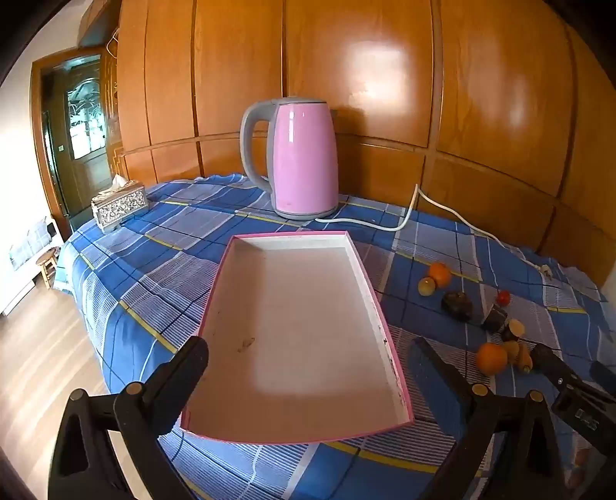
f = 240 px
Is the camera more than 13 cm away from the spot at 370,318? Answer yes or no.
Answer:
Yes
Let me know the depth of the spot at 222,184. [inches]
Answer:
27.8
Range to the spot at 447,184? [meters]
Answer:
0.475
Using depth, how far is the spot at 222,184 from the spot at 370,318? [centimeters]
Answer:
65.2
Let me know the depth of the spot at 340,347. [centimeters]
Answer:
23.9
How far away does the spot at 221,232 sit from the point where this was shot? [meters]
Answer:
0.452
